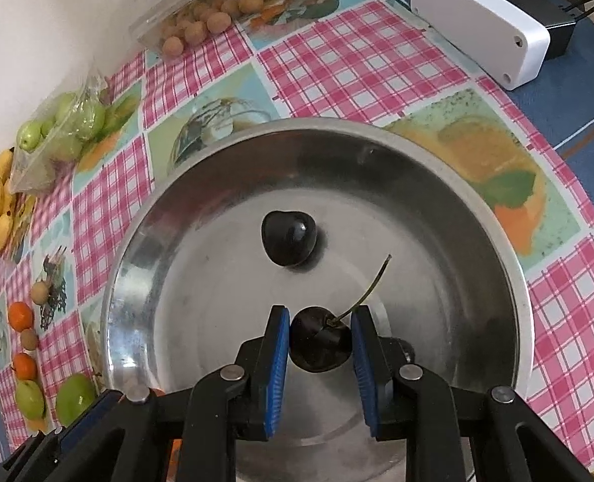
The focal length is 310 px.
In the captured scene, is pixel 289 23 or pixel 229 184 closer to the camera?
pixel 229 184

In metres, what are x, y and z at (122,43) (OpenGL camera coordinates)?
(-0.250, 0.273, -0.314)

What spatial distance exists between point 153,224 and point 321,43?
187 millimetres

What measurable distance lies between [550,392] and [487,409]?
91mm

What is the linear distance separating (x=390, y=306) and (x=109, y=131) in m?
0.335

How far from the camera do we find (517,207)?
0.133 metres

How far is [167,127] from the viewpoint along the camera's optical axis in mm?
242

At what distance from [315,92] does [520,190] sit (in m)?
0.149

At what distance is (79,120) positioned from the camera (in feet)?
0.833

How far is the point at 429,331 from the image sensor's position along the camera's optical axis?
0.134 m

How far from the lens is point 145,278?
186 mm

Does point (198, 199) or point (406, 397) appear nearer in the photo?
point (406, 397)

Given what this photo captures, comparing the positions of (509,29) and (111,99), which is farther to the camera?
(111,99)

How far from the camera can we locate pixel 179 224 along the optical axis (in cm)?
18.9

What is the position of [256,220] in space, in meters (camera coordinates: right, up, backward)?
(-0.025, 0.012, -0.184)

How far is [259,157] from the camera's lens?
0.171 meters

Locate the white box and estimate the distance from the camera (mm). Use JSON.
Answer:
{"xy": [479, 24], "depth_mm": 136}

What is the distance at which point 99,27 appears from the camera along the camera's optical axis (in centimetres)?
27.9
